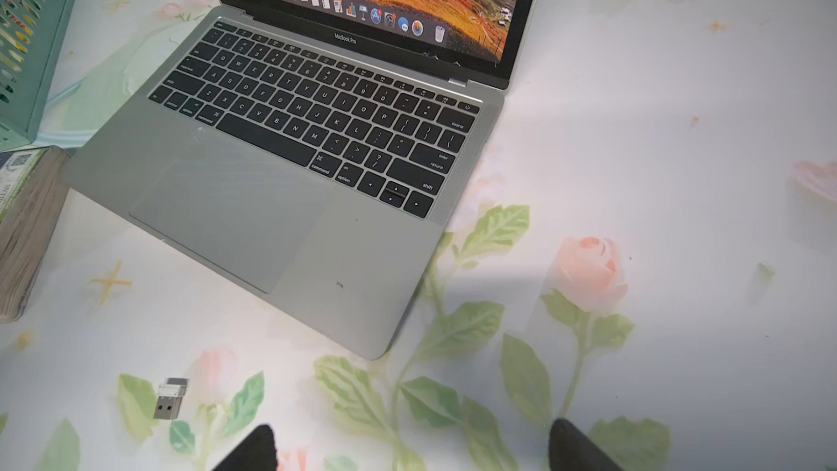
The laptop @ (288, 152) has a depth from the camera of 25.1cm.
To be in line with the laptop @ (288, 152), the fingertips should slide 9.3cm to the left.
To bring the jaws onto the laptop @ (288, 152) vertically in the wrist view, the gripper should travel 4.4cm up.
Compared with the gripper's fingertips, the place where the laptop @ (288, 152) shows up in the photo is higher.
